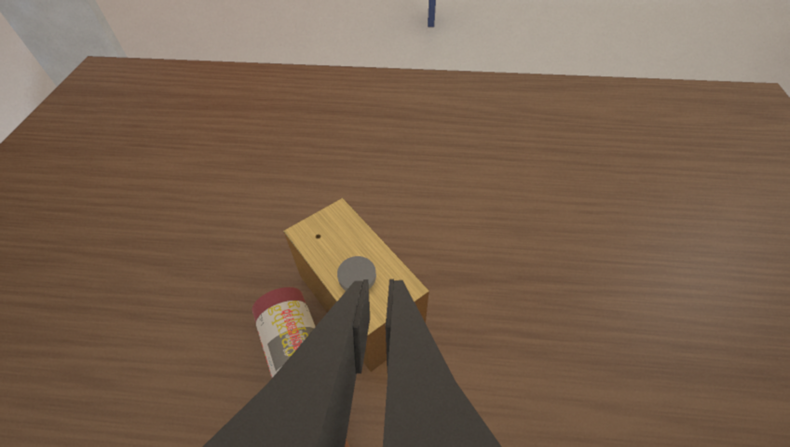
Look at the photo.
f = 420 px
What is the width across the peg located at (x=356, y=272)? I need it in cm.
3 cm.
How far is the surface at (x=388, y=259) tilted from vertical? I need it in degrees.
90°.
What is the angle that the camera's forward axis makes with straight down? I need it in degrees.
38°.
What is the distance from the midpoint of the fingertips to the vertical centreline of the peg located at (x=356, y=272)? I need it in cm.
10 cm.
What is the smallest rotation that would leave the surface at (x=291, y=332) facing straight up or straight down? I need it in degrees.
9°.
